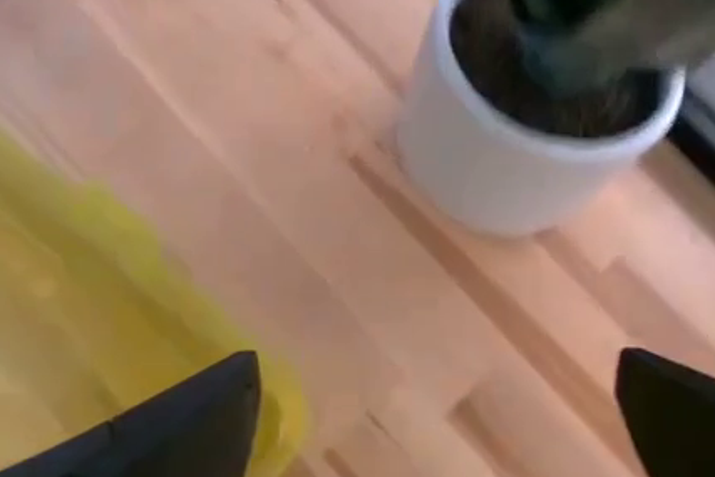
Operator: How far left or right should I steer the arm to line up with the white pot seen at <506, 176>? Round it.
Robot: It's 0.03 m right.
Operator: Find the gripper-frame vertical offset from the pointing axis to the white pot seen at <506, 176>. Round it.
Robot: Looks like 0.02 m up.
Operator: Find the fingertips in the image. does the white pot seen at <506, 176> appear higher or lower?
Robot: In the image, the white pot seen at <506, 176> appears higher than the fingertips.
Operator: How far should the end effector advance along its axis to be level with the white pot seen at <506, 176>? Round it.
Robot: It's 0.11 m.
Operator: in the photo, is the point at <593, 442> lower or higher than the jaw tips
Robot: The point at <593, 442> is lower in the photo.
